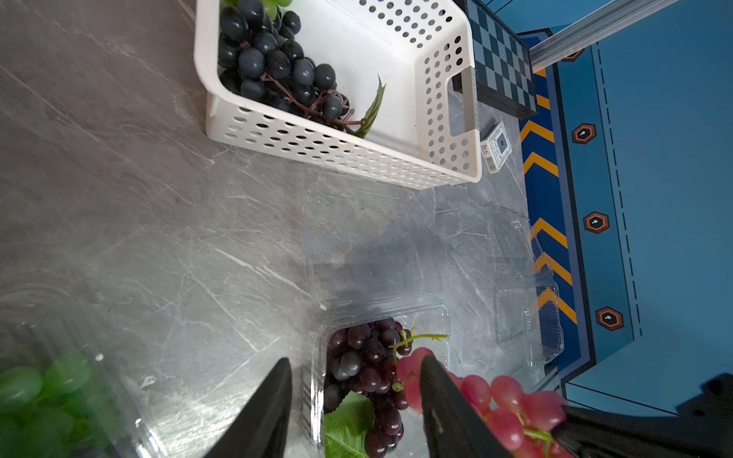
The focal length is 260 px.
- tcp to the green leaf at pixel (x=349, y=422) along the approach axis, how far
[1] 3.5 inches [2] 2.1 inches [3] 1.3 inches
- [2]
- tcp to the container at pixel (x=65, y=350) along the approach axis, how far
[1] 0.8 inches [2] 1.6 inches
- [2]
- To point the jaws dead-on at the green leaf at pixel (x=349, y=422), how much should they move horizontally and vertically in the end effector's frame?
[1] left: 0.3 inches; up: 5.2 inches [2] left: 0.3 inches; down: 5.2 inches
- [2]
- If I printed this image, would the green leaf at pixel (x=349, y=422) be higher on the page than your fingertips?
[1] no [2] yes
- [1]
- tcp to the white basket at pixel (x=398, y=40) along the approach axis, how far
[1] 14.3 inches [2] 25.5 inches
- [1]
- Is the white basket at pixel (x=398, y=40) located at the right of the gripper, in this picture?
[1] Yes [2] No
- [1]
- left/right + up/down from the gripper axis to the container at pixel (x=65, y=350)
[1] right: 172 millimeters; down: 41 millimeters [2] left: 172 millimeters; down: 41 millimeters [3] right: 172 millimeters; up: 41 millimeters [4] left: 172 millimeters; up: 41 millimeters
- [2]
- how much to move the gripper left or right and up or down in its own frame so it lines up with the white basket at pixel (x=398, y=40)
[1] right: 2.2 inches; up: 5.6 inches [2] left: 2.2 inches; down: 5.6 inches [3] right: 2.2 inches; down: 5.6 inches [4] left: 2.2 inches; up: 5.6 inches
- [1]
